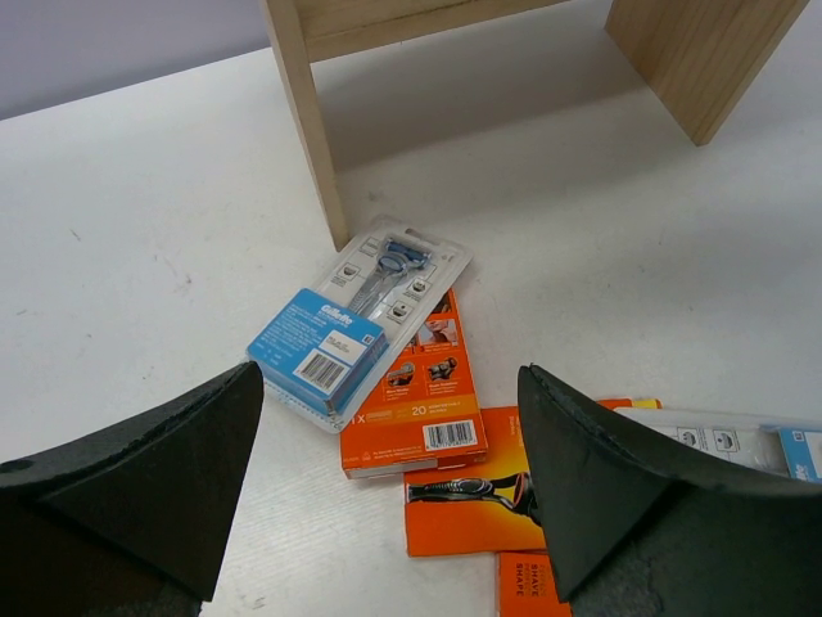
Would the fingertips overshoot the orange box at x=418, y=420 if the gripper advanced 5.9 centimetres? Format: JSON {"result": false}
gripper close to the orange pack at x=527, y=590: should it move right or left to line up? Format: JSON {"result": "right"}
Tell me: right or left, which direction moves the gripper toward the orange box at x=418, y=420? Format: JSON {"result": "right"}
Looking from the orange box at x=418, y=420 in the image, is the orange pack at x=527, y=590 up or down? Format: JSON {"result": "down"}
